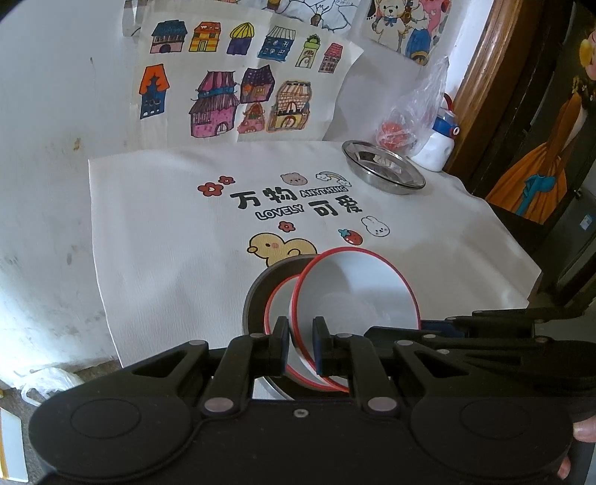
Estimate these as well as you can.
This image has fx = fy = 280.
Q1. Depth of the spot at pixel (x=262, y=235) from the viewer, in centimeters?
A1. 29.7 cm.

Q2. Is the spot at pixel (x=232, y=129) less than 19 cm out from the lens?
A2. No.

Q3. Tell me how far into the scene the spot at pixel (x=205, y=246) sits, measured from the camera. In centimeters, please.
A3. 26.3 cm.

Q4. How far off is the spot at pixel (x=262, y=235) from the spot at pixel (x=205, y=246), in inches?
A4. 2.5 in.

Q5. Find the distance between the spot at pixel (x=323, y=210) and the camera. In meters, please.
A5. 0.361 m.

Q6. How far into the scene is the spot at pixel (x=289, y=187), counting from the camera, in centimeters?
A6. 37.8 cm.

